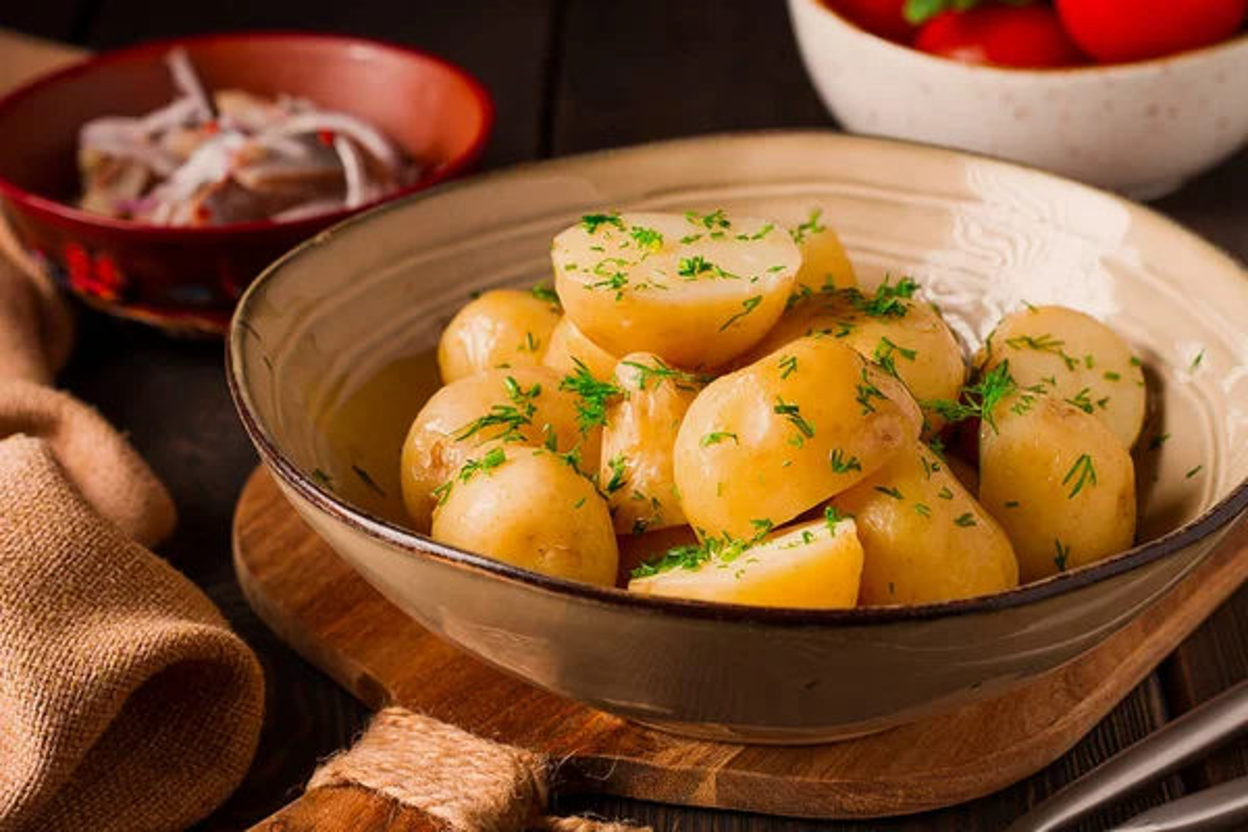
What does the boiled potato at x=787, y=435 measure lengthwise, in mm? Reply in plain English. Lengthwise, the boiled potato at x=787, y=435 comes in at around 53mm.
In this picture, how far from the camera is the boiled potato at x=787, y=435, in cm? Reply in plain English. The distance between the lens and the boiled potato at x=787, y=435 is 53.5cm.
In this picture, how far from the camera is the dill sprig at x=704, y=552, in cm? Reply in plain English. The depth of the dill sprig at x=704, y=552 is 54.9cm.
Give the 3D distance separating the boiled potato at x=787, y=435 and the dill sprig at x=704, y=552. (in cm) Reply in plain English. In the real scene, the boiled potato at x=787, y=435 and the dill sprig at x=704, y=552 are separated by 3.4cm, point to point.
